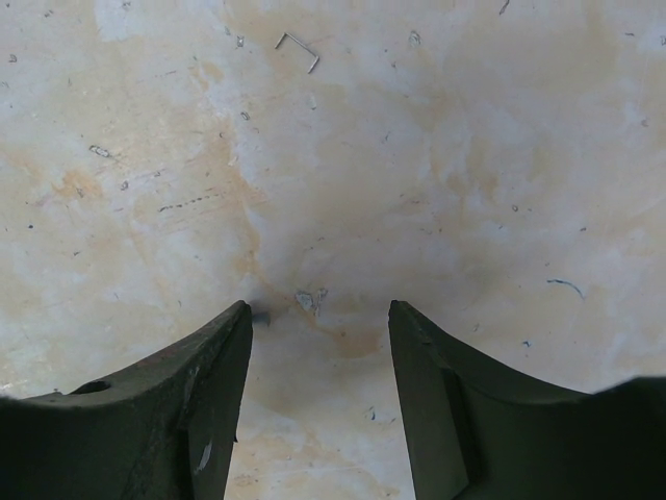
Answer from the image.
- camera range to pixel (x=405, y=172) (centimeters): 14.1
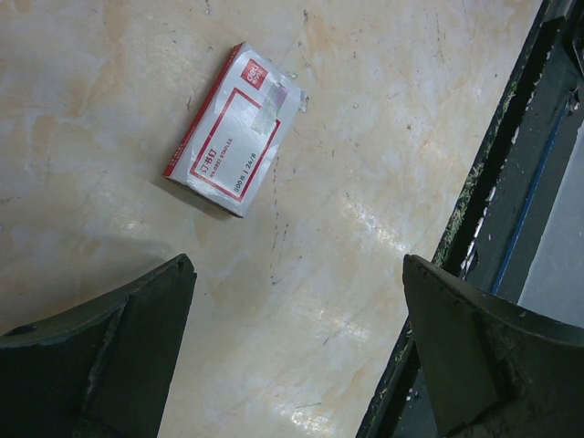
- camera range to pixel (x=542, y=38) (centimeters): 34.3
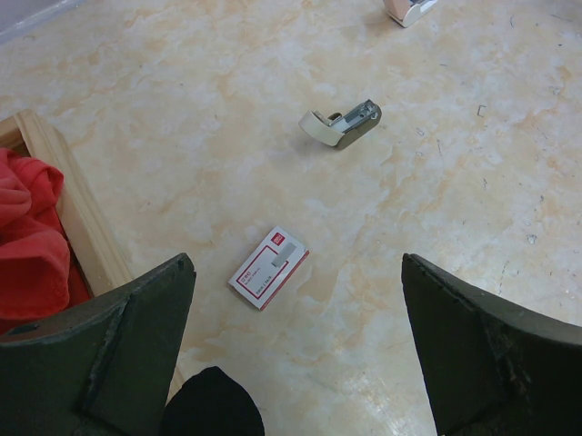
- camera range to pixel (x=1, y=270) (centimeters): 18.4
